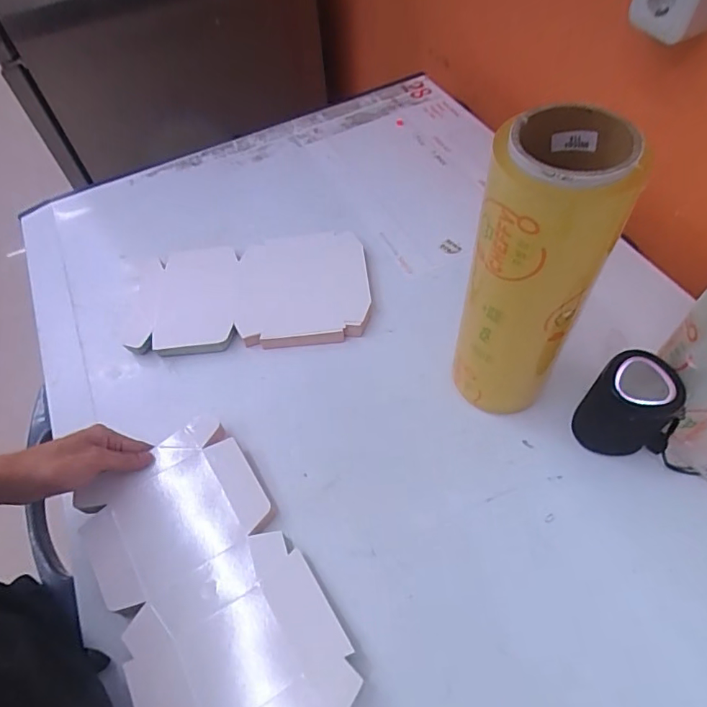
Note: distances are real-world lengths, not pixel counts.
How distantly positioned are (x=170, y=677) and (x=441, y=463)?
1.091 ft

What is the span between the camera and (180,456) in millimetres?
546

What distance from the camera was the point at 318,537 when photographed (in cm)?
51.5

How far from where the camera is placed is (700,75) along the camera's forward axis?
2.020ft

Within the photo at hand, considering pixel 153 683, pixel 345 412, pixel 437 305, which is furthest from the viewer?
pixel 437 305

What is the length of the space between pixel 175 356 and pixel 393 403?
11.61 inches

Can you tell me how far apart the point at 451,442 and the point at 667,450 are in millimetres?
226

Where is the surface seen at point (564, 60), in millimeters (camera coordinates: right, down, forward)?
(490, -678, 1147)

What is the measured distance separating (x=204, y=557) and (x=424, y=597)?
220 millimetres

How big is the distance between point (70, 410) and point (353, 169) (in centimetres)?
59.0

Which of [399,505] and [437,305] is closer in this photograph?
[399,505]

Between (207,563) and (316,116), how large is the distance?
0.856 metres

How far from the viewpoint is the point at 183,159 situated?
909 millimetres

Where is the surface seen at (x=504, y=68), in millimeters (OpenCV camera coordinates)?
(339, -639, 1111)

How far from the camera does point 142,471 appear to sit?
1.757 feet

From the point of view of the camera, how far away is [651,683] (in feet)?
1.400

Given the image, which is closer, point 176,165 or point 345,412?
point 345,412

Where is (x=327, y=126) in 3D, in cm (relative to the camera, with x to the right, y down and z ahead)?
(-5.1, -44.3, 96.5)

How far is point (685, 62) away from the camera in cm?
62.0

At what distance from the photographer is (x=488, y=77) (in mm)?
1130

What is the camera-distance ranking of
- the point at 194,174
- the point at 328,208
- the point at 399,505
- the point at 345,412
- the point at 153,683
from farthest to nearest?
the point at 194,174
the point at 328,208
the point at 345,412
the point at 399,505
the point at 153,683

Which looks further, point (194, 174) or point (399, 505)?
point (194, 174)

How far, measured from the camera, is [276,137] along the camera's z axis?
95.4cm
